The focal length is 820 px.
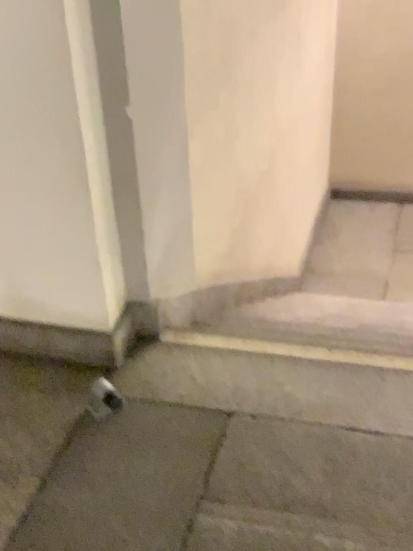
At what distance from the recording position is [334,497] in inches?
68.7

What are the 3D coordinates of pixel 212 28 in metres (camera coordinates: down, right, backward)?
(-0.85, 0.02, -2.92)

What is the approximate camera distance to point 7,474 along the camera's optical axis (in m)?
1.85

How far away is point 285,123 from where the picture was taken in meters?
4.34

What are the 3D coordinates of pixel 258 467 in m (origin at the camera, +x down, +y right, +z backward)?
(0.44, 0.12, -1.84)

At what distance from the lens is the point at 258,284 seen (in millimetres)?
3856

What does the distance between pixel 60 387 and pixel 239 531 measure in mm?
689

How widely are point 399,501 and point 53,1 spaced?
1.27 m

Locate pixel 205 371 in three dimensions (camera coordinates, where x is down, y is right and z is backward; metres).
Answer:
(0.25, 0.00, -2.14)

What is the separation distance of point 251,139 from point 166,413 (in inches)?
72.2

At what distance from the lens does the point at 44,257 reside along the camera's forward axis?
203 cm

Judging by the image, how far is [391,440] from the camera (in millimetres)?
1889

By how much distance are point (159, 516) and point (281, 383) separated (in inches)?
20.4

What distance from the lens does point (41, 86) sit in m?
1.80

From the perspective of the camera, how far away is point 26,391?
2.12m

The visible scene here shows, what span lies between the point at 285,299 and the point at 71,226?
177 cm

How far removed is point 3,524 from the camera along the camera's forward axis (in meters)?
1.72

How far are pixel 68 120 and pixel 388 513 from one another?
1090mm
